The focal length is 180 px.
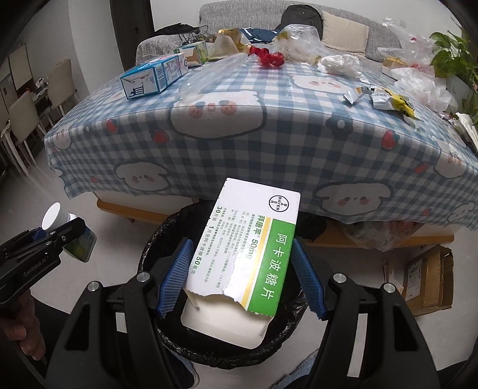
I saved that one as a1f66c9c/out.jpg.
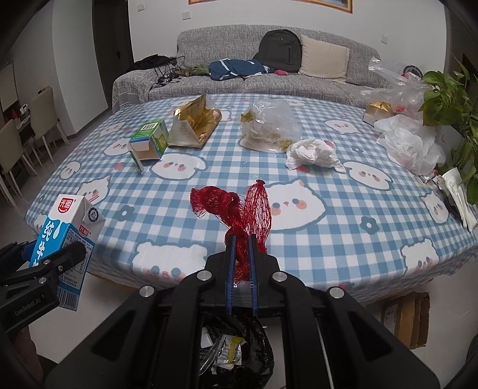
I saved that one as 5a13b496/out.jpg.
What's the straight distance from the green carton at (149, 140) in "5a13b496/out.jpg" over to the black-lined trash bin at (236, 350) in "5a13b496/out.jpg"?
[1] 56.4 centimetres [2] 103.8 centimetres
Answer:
1
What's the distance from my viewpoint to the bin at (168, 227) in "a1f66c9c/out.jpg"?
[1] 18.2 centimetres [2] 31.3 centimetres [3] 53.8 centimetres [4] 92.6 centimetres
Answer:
2
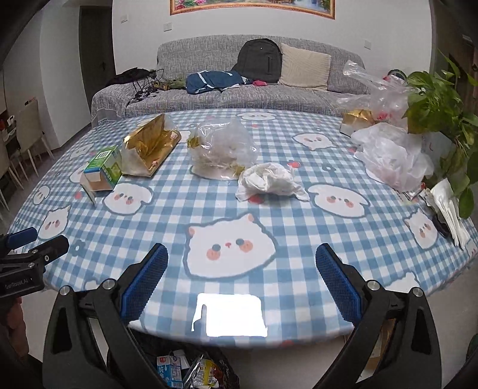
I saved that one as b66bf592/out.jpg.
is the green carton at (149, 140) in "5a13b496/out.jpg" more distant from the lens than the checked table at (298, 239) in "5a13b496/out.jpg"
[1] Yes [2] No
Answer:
1
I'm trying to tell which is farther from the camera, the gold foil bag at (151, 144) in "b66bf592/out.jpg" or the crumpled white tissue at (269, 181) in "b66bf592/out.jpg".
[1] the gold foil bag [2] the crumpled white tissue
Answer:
1
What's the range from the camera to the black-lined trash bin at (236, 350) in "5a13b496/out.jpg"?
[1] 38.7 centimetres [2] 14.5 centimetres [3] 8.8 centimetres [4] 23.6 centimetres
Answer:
1
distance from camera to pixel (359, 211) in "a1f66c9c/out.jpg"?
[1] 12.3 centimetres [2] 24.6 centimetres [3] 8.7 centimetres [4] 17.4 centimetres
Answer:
2
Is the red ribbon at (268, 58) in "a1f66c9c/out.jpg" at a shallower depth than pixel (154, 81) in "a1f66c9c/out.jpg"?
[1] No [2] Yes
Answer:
1
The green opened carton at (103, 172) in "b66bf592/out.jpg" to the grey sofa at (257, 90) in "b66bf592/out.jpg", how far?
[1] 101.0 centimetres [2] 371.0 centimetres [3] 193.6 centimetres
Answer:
1
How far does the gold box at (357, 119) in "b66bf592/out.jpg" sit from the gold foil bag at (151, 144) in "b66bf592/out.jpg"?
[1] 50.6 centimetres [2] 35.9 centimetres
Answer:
1
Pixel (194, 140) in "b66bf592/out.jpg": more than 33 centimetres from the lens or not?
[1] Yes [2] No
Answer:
2
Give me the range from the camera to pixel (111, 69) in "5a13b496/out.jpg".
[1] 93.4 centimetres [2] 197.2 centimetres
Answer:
2
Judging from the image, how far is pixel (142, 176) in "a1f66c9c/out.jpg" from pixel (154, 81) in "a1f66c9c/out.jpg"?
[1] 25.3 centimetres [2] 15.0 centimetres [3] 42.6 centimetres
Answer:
2
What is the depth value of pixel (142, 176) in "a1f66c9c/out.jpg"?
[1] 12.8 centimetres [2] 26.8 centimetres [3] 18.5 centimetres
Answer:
2
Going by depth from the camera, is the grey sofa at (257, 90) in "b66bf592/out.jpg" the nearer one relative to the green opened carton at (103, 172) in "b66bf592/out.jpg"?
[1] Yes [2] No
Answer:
2
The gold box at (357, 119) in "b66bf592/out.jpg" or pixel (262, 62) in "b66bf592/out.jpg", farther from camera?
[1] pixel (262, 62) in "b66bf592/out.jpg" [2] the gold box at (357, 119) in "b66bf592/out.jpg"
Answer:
1
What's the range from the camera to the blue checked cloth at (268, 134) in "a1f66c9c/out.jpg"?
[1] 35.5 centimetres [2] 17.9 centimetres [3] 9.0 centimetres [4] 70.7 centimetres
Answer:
2
